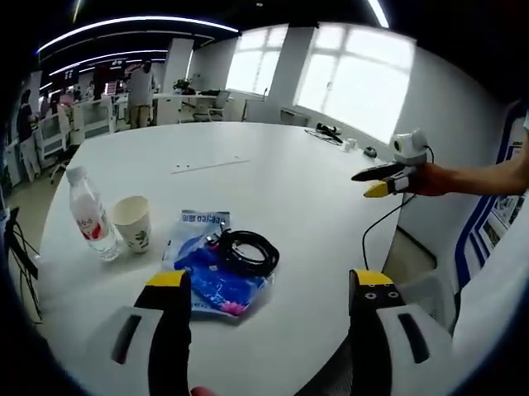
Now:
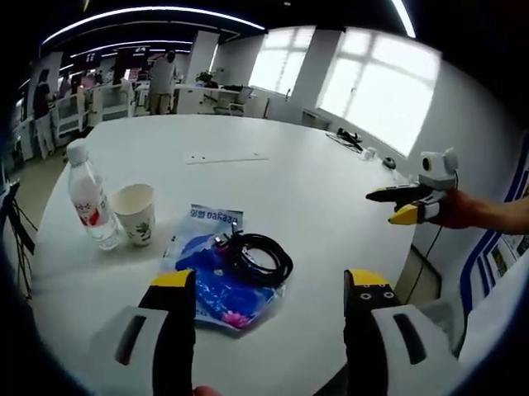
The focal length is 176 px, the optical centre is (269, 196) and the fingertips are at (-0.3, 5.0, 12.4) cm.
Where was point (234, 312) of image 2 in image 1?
[231, 301]
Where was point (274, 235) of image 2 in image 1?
[260, 230]
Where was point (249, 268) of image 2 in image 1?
[239, 261]
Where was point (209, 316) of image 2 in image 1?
[208, 307]
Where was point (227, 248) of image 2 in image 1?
[218, 246]
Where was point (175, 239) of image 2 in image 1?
[171, 243]
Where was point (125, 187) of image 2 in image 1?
[121, 200]
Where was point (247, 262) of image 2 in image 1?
[238, 256]
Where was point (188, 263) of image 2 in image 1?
[185, 263]
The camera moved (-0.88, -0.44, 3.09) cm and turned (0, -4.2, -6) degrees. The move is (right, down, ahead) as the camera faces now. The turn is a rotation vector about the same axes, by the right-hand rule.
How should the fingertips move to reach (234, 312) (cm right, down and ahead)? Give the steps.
Match in image 1: (231, 301)
Lens distortion: too large to triangulate
Estimated depth ≈ 18.4 cm
Right of the camera ≈ -4.5 cm
Down from the camera ≈ 14.7 cm
Offset = (right, down, depth) − fingertips = (-4.5, 14.7, 18.4) − (-0.3, 5.0, 12.4) = (-4.2, 9.7, 6.0) cm
Would closing now pinch that exact spot? no
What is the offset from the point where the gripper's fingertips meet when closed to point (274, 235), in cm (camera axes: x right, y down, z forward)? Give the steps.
Match in image 1: (260, 230)
Lens distortion: small
With the camera's turn undone = (260, 230) rotated by (0, 4.2, 6) degrees = (269, 229)
Shift in y = 229 − 235 = -6 px, too small to triangulate
Estimated depth ≈ 33.9 cm
Right of the camera ≈ 0.9 cm
Down from the camera ≈ 7.7 cm
Offset = (right, down, depth) − fingertips = (0.9, 7.7, 33.9) − (-0.3, 5.0, 12.4) = (1.2, 2.7, 21.5) cm
Would closing now pinch that exact spot? no
